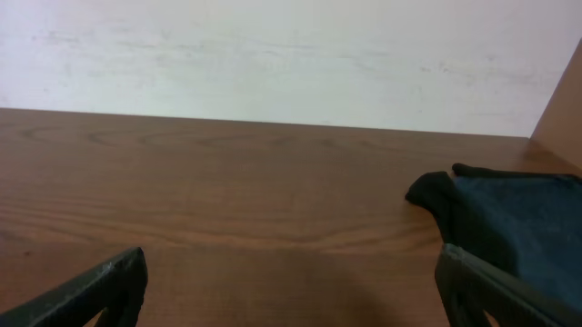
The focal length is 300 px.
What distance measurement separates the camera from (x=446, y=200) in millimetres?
362

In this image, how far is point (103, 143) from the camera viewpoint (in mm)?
494

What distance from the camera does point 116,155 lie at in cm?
46.5

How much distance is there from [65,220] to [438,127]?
647mm

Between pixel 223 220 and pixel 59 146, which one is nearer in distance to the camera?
pixel 223 220

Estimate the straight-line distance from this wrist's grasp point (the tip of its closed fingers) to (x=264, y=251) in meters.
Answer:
0.23

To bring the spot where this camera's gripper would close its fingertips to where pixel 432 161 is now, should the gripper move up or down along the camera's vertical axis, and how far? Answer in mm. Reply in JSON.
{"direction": "up", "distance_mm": 37}

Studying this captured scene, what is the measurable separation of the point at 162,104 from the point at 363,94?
40.0 cm

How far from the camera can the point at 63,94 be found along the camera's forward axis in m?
0.58

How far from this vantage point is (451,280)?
8.7cm

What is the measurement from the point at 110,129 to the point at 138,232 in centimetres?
30.0

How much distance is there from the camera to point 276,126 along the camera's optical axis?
1.954 feet

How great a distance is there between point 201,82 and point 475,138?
56.1cm

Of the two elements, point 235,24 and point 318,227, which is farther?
point 235,24

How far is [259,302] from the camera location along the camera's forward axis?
0.27 metres

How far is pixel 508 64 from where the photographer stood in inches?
21.45

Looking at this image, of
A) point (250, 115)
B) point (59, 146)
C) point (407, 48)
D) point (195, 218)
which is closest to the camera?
point (195, 218)

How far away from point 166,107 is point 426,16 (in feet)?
1.68

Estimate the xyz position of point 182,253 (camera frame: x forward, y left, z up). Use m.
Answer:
(0.308, 0.111, -0.096)

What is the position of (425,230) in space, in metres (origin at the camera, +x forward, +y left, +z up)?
(0.362, -0.169, -0.084)

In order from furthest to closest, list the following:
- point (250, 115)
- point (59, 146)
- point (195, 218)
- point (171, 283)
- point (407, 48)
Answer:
point (250, 115)
point (407, 48)
point (59, 146)
point (195, 218)
point (171, 283)

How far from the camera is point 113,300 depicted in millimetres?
79

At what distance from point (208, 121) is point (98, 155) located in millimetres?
206

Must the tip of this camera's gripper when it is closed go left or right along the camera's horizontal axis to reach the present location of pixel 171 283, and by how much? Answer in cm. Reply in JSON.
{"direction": "left", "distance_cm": 11.0}

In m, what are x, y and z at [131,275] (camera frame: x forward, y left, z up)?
(0.087, 0.047, -0.034)

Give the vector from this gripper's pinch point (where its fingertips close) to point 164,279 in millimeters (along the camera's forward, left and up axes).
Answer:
(187, 119, -78)
